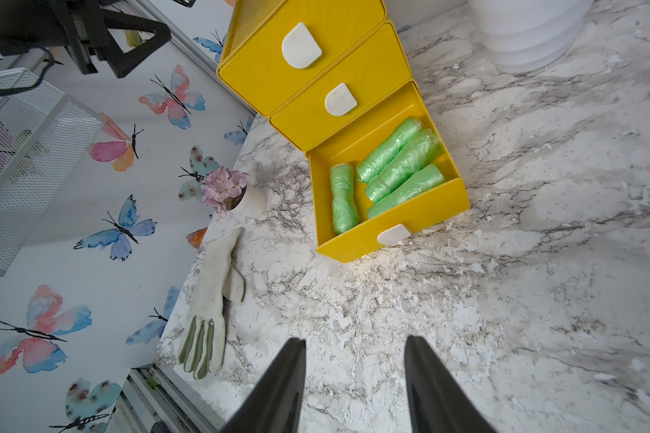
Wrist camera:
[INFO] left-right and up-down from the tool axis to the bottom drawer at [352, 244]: right by 4 millimeters; down by 80 millimeters
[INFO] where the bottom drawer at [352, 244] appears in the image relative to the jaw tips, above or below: above
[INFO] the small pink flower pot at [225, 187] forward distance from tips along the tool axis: 354 millimeters
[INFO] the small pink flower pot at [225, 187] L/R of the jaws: left
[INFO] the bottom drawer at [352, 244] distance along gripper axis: 197 millimeters
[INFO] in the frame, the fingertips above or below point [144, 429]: above
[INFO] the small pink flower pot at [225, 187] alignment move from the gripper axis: left by 229 millimeters; down by 69 millimeters
